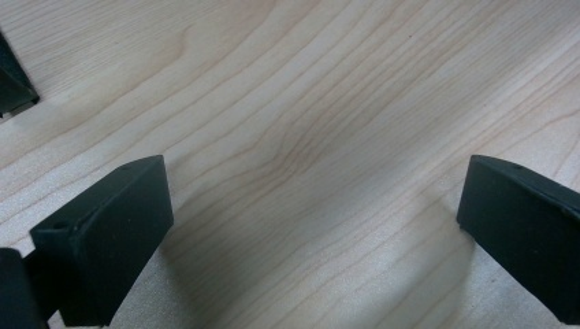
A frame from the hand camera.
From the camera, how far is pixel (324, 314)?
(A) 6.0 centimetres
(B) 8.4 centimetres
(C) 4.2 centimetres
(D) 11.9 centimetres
(D) 11.9 centimetres

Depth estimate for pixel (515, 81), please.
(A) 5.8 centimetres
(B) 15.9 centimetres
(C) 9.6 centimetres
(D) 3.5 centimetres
(B) 15.9 centimetres

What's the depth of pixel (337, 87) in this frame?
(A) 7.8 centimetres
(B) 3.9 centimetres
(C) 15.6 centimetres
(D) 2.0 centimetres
(C) 15.6 centimetres

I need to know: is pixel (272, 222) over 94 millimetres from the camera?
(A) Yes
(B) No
(A) Yes

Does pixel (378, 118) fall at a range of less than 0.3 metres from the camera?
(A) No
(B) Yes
(B) Yes

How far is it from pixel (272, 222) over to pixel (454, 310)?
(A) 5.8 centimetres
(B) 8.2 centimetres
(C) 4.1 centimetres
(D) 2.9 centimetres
(B) 8.2 centimetres

